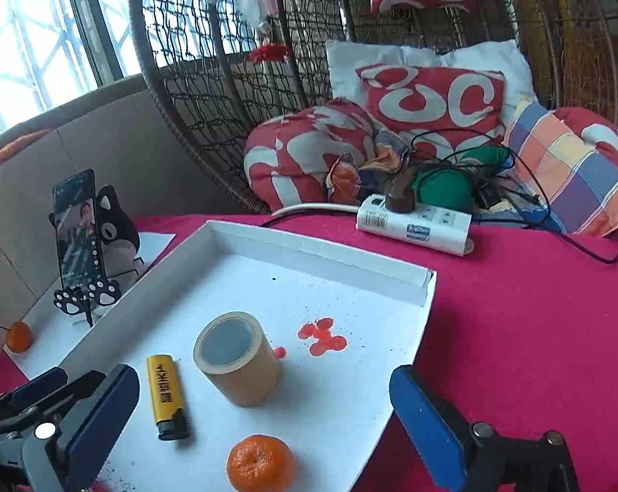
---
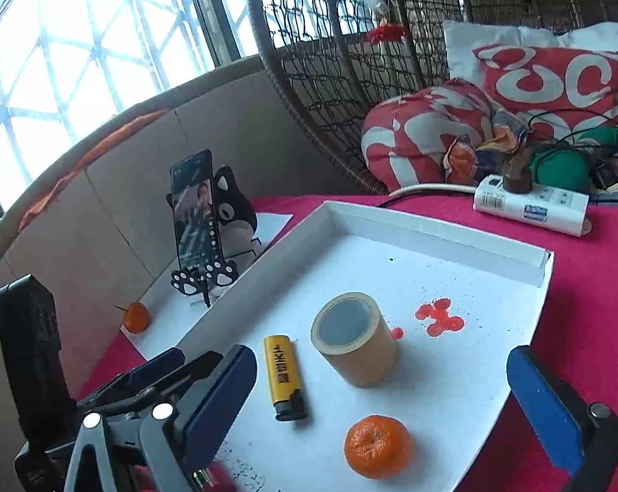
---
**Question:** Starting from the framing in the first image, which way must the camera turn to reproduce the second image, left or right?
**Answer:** left

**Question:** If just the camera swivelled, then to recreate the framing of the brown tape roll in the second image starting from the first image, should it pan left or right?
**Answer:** left

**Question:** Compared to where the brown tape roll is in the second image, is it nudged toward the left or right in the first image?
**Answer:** left

